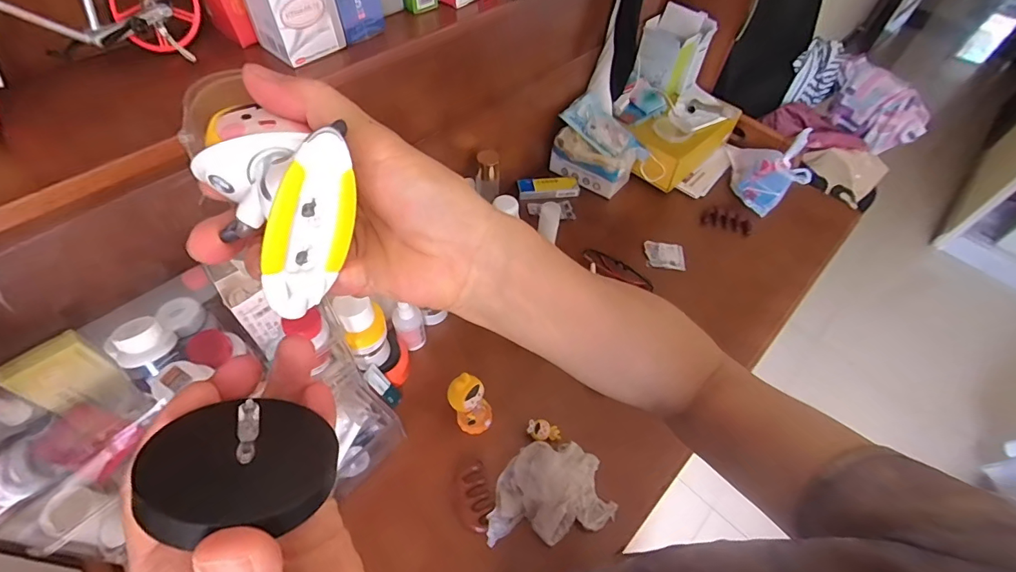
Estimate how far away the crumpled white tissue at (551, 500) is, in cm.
61.5
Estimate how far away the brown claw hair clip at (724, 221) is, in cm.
95.3
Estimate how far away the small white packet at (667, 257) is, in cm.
89.9
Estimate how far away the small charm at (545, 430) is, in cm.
67.0
